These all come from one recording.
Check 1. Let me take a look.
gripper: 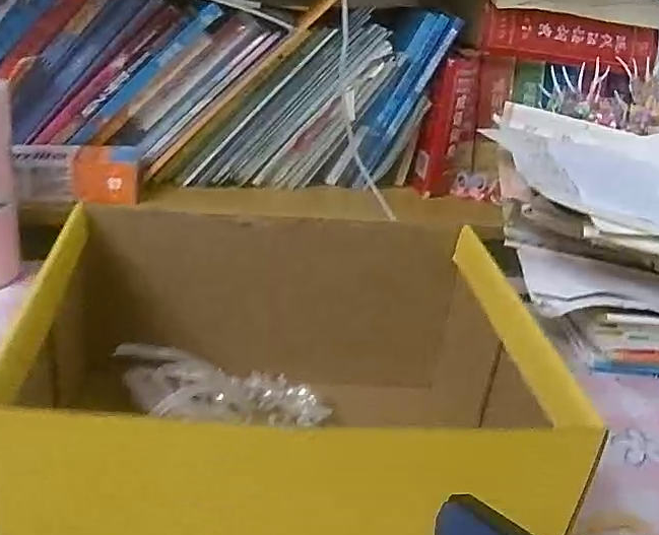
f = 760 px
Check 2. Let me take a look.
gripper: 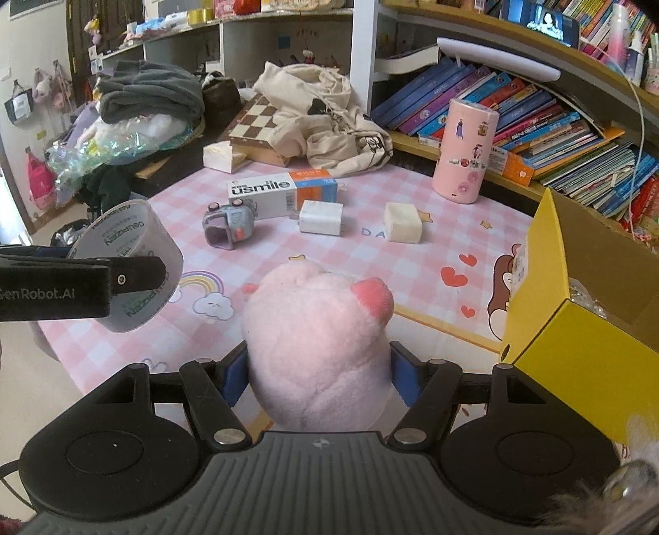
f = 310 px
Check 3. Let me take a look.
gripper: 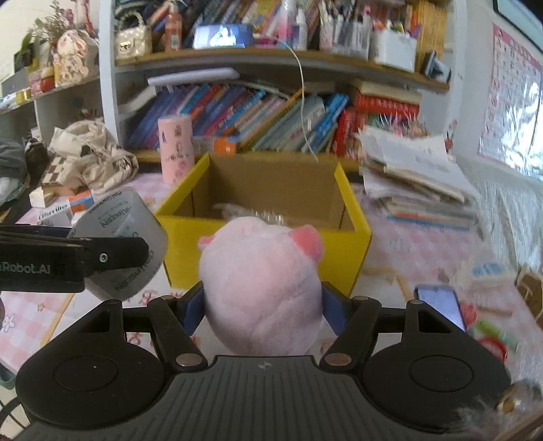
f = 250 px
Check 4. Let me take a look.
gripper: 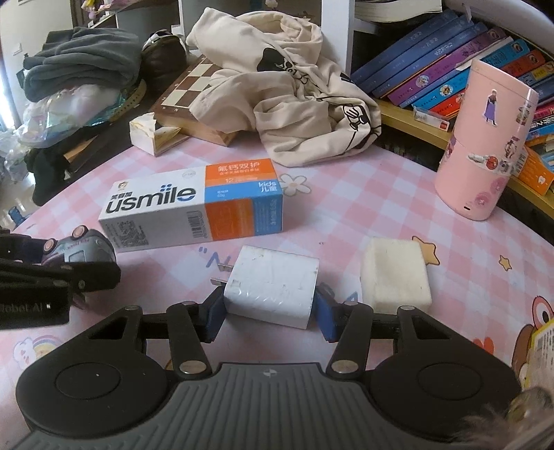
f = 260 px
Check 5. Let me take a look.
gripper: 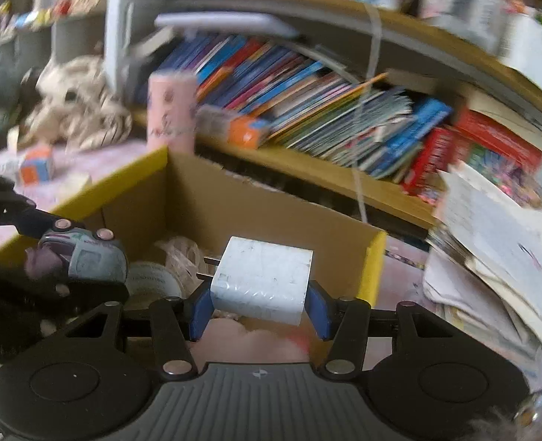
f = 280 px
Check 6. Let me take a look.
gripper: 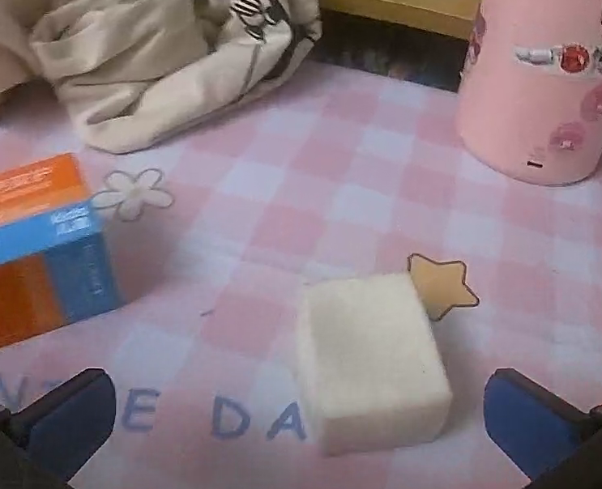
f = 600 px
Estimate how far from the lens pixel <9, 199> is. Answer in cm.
20.7 cm.
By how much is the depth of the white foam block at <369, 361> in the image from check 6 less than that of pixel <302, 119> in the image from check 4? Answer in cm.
9.4 cm.
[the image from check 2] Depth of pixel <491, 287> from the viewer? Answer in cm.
32.4 cm.
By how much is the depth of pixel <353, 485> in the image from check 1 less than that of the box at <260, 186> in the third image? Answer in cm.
18.8 cm.
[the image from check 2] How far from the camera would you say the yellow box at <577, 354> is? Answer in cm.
16.1 cm.
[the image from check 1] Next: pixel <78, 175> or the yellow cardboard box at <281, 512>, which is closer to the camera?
The yellow cardboard box at <281, 512>.
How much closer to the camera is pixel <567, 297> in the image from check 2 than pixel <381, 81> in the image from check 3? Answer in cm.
42.9 cm.
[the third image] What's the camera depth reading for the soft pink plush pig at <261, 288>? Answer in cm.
10.2 cm.
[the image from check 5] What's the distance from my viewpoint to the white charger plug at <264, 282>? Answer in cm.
13.2 cm.
